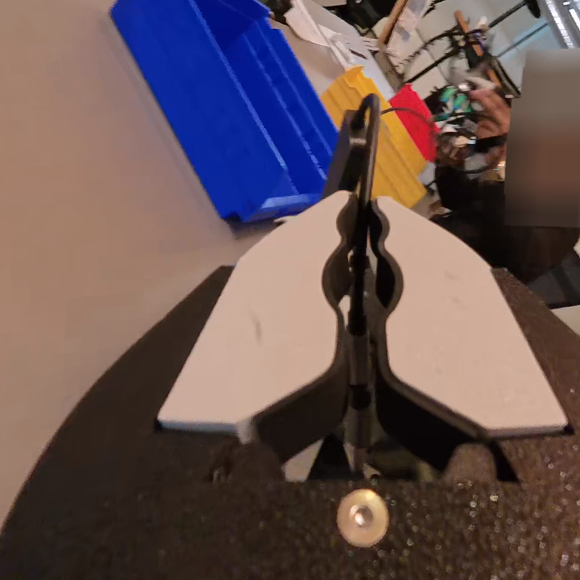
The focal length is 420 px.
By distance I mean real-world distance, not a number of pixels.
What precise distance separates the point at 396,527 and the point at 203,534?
2.2cm

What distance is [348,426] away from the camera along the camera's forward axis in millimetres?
145

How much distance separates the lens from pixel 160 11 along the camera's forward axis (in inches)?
16.52

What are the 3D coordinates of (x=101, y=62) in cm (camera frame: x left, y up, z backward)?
(18.1, 23.0, -42.5)

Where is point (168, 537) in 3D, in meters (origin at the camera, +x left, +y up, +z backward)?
(0.012, -0.027, -0.055)

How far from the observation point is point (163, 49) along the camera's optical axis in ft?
1.425

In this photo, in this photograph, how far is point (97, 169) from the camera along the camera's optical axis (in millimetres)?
371

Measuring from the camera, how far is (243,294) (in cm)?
9.1

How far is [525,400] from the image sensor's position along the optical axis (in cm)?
6.4

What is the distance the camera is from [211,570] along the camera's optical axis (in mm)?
52

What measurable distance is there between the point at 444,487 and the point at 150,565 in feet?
0.112

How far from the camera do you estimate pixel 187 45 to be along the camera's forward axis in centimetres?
41.3

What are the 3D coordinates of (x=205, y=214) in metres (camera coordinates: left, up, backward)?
(0.081, 0.082, -0.446)

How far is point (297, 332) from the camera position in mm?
81
